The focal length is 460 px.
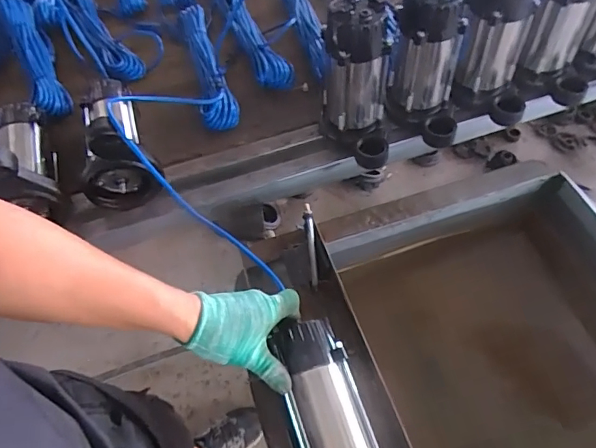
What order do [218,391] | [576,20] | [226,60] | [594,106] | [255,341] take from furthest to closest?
[594,106] > [218,391] > [226,60] > [576,20] > [255,341]

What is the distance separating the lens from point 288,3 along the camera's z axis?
3.499ft

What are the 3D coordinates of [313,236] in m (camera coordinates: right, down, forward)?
(0.023, 0.017, 0.671)

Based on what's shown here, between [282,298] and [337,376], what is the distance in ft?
0.346

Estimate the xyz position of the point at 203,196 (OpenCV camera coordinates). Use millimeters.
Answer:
(-158, -47, 773)

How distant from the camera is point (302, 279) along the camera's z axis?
2.288ft

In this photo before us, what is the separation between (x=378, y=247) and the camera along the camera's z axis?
2.532 ft

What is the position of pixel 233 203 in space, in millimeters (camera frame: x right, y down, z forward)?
(-110, -35, 791)

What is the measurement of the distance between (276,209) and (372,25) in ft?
3.613

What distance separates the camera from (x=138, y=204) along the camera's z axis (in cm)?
75.2

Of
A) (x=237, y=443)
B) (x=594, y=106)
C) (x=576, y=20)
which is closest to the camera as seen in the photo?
(x=576, y=20)

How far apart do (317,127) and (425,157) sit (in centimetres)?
93.4

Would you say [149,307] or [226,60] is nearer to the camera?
[149,307]

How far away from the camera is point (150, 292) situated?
0.442m

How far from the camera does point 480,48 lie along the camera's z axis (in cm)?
74.7

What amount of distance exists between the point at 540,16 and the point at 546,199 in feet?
0.970

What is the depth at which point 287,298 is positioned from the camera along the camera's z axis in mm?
541

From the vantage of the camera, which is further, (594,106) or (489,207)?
(594,106)

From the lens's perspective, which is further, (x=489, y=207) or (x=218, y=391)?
(x=218, y=391)

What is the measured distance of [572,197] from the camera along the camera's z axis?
30.11 inches

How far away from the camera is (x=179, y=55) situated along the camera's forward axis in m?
0.945

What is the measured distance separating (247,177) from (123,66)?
34.7cm

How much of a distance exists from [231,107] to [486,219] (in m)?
0.501
